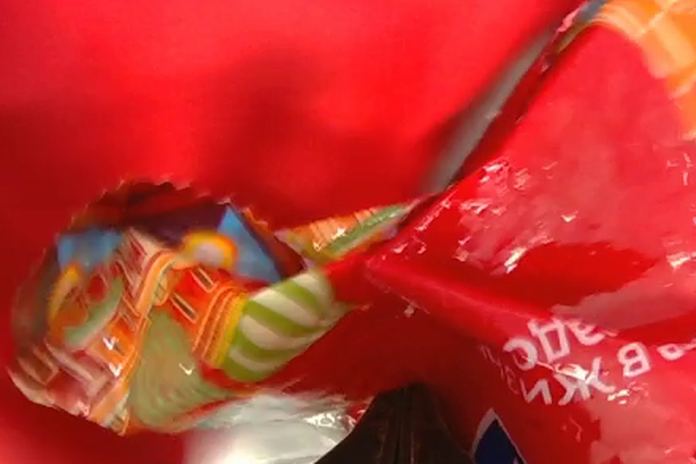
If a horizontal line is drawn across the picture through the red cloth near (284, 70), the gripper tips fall below it.
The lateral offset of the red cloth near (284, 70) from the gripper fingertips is 2.7 cm left.
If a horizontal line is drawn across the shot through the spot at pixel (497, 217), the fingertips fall below it.
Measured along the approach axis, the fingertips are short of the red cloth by 5.3 cm.
